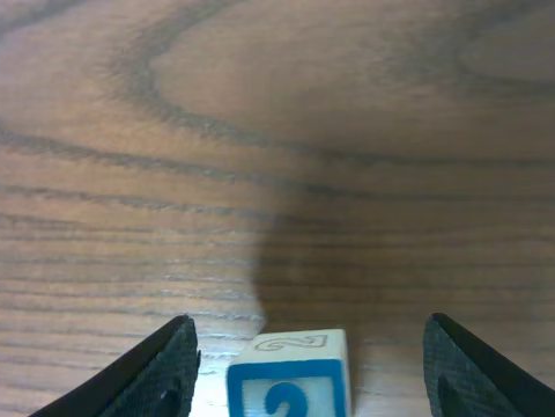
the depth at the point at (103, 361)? Depth: 13.4 cm.
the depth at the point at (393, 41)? Depth: 12.3 cm.
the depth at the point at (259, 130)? Depth: 13.0 cm.
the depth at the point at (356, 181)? Depth: 12.2 cm.
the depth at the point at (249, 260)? Depth: 12.7 cm.
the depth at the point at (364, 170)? Depth: 12.2 cm.
